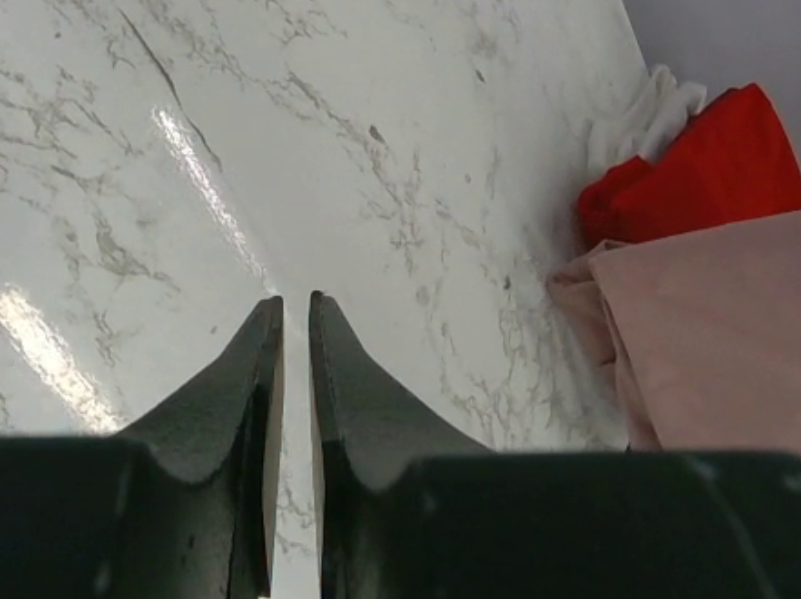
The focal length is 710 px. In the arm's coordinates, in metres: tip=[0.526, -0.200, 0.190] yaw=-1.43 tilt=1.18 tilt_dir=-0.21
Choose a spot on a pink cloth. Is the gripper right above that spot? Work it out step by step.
Pink cloth: at (729, 333)
Spot straight below the gripper: (18, 327)
Error right in the image ~ 0.425 m
Error up in the image ~ -0.003 m
Image right, in the arm's axes = (cos(yaw), sin(yaw)) = (cos(-1.43), sin(-1.43)) = (0.140, -0.990)
Image up, in the arm's axes = (-sin(yaw), cos(yaw)) = (0.990, 0.140)
Move = error right * image right + error up * image up = 0.425 * (0.140, -0.990) + (-0.003) * (0.990, 0.140) = (0.057, -0.421) m
New position = tip + move = (0.526, -0.200) + (0.057, -0.421) = (0.583, -0.621) m
Length of the move = sqrt(0.057**2 + (-0.421)**2) = 0.425 m
Lined up (within 0.02 m)? 0.425 >= 0.02, so no
